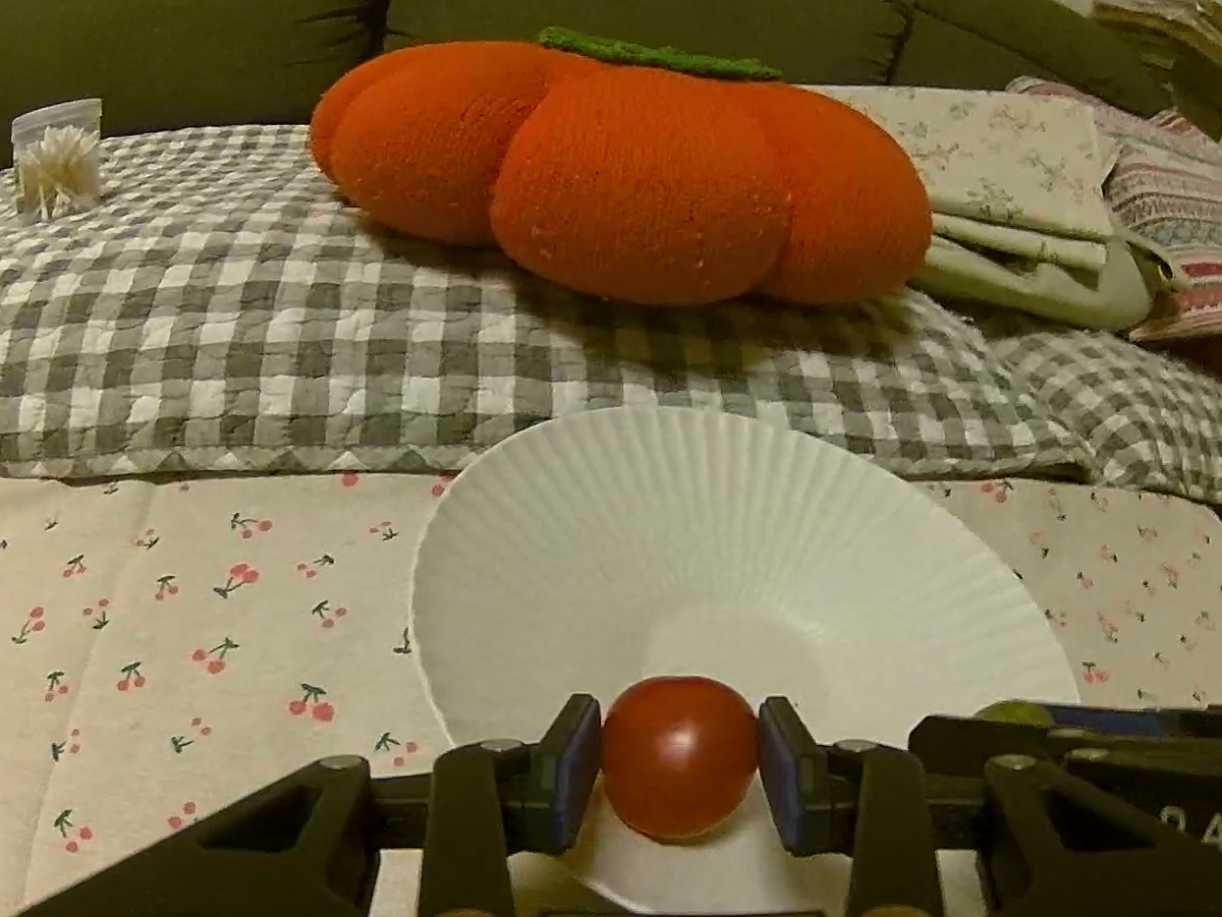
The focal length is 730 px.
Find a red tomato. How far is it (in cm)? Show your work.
Location: (676, 738)
Opposite edges: (678, 677), (678, 839)
Span in pixels = 839 − 677 = 162 px
True span ≈ 3.5 cm
Depth = focal length × true span / span in pixels = 730 × 3.5 / 162 = 15.8 cm
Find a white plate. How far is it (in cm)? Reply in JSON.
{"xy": [616, 547], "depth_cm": 24.3}
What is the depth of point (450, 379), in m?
0.28
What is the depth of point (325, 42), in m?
0.55
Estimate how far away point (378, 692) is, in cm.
20.0
